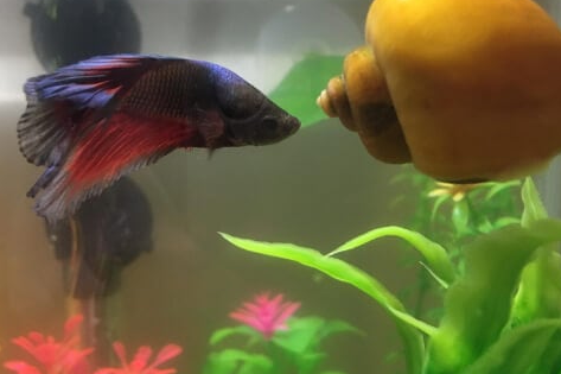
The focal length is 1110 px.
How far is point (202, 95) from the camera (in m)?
0.20
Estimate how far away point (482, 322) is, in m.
0.21
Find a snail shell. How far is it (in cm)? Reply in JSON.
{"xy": [465, 81], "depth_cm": 18.5}
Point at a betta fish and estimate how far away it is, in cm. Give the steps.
Pixel: (134, 121)
Opposite edges: (18, 143), (267, 97)
Size in the image = √((267 − 18)² + (143 − 97)²) = 253 px
Physical size ≈ 4.4 cm
Distance = focal length × physical size ÷ size in the image = 1110 × 4.4 ÷ 253 = 19.3 cm
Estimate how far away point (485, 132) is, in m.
0.19
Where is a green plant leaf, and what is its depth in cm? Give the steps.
Pixel: (335, 273)
Opposite edges: (221, 233), (432, 328)
Size in the image = √((432 − 221)² + (328 − 233)²) = 231 px
Physical size ≈ 4.5 cm
Distance = focal length × physical size ÷ size in the image = 1110 × 4.5 ÷ 231 = 21.6 cm
